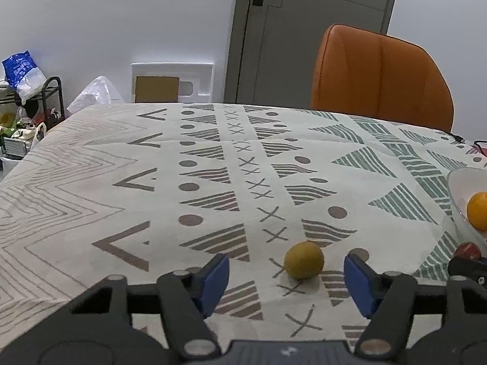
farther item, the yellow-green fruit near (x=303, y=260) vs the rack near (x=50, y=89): The rack
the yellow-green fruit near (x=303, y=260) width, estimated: 2.8cm
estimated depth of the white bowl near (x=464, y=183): 31.1cm
